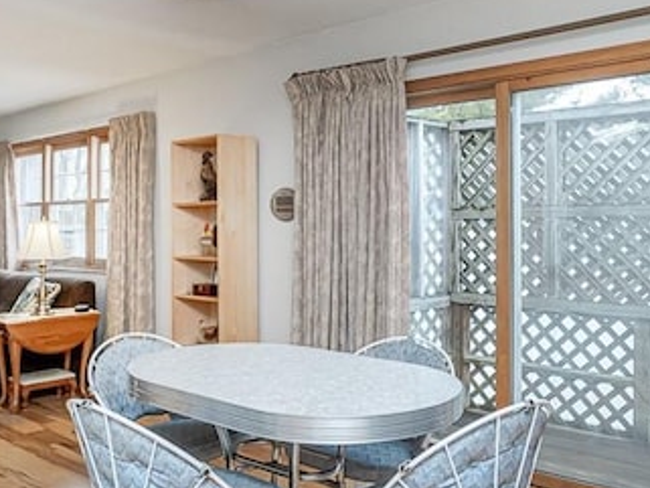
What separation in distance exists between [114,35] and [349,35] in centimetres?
143

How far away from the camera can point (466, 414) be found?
144 inches

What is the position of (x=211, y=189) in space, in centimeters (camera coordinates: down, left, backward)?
(-37, 78, -486)

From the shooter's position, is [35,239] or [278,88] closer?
[278,88]

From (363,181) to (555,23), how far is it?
1249 mm

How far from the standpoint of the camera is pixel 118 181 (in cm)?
548

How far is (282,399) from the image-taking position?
1.94 meters

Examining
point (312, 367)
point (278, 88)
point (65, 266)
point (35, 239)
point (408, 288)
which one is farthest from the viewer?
point (65, 266)

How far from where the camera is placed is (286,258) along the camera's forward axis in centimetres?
438

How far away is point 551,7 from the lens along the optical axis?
3.11 metres

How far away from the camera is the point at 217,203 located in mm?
4460

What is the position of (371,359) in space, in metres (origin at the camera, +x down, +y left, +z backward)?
(0.44, -0.18, -2.59)

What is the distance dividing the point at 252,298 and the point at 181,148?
3.83 ft

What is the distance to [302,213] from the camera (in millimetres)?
4078

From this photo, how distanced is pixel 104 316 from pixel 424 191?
3296 mm

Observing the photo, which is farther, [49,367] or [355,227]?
[49,367]

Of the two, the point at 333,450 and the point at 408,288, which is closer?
the point at 333,450

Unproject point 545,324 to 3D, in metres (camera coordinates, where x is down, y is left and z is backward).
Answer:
(0.39, -1.06, -3.24)

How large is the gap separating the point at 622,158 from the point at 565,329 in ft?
2.68

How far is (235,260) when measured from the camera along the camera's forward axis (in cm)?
444

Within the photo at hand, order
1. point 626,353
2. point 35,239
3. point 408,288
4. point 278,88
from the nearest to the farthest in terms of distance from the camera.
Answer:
point 626,353
point 408,288
point 278,88
point 35,239

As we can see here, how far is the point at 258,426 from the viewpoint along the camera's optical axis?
182 centimetres

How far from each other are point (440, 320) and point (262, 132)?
1.73 meters
